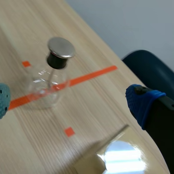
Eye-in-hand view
Comparing the flask at (48, 83) and the spot at pixel (130, 140), the more distant object is the flask at (48, 83).
Measured point to point, the spot at pixel (113, 26) and the flask at (48, 83) are 83.5 centimetres apart.
The z-distance from the camera to the box at (115, 156) is 22.4 centimetres.
Comparing the spot at pixel (96, 87) and the spot at pixel (168, 147), the more distant object is the spot at pixel (96, 87).
The depth of the spot at pixel (16, 150) is 26.0 centimetres.
